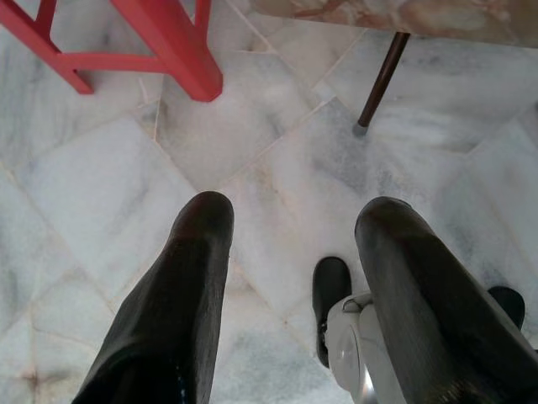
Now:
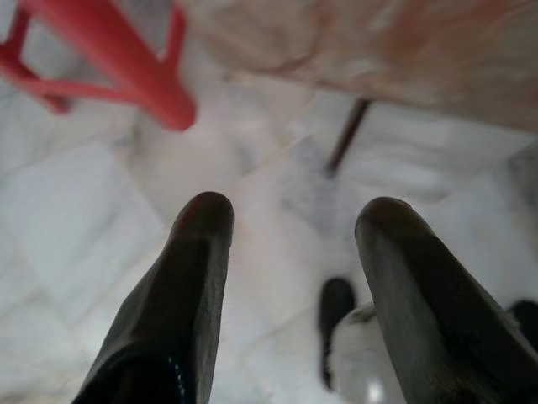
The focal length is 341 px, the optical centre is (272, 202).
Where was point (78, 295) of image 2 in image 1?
[115, 270]
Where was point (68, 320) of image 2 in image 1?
[107, 294]
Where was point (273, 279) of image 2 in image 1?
[310, 239]
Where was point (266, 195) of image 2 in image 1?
[298, 158]
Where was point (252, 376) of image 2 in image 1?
[296, 337]
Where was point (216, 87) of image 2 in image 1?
[240, 57]
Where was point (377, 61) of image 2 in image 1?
out of view
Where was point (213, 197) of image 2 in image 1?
on the gripper
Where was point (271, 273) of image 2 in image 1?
[308, 233]
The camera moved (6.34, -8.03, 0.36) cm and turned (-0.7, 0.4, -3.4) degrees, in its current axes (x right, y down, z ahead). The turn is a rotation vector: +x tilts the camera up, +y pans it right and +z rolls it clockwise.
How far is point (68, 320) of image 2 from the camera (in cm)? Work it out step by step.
Match in image 1: (107, 294)
Lens distortion: small
Corrected for the turn = (107, 294) rotated by (0.7, -0.4, 3.4) degrees = (100, 280)
Disparity in y = 280 - 320 = -40 px
Pixels from centre = 280 - 202 = 78 px
Depth = (focal length * move down - pixels from centre * move ahead) / disparity = (341 * (-8.03) - 78 * 0.36) / (-40) = (-2738.23 - 28.08) / (-40) = -2766.31 / (-40) = 69.2 cm
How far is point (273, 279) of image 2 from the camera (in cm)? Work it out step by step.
Match in image 1: (310, 239)
Lens distortion: small
Corrected for the turn = (310, 239) rotated by (0.7, -0.4, 3.4) degrees = (305, 237)
Disparity in y = 237 - 279 = -42 px
Pixels from centre = 237 - 202 = 35 px
Depth = (focal length * move down - pixels from centre * move ahead) / disparity = (341 * (-8.03) - 35 * 0.36) / (-42) = (-2738.23 - 12.6) / (-42) = -2750.83 / (-42) = 65.5 cm
